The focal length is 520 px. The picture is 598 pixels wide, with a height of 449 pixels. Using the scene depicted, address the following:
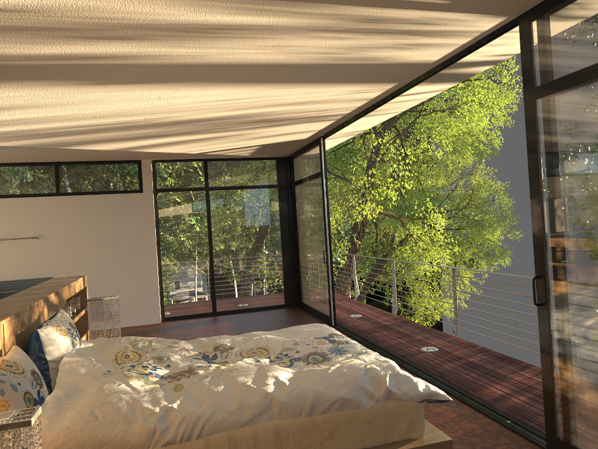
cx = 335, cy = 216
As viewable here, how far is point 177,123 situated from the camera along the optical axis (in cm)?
394

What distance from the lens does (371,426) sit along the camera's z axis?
2.51m

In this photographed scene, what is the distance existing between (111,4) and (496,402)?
3.41 meters

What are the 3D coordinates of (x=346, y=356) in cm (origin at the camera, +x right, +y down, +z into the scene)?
(7, 82, 302)

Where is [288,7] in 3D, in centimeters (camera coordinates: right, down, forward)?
(-19, -84, 209)

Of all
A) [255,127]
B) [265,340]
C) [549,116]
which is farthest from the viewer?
[255,127]

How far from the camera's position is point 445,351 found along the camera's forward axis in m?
5.18

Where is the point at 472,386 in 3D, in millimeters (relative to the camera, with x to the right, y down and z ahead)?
(1083, 1338, 4069)

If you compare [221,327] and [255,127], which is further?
[221,327]

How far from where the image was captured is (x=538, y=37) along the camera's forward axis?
9.26ft

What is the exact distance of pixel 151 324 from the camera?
7.76 m

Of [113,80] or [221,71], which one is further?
[221,71]

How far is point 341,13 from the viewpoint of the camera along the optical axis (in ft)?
7.50

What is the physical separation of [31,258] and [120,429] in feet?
20.1

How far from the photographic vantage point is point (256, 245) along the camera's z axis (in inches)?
330

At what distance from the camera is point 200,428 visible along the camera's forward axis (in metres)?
2.28

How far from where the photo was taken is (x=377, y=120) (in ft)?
21.3

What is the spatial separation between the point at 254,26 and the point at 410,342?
4220 mm

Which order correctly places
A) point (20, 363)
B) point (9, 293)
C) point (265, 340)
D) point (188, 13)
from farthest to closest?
point (9, 293), point (265, 340), point (20, 363), point (188, 13)

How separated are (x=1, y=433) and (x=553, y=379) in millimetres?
2581

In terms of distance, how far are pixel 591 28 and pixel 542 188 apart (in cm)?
84

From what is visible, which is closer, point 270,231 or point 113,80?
point 113,80

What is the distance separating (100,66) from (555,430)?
9.77 feet
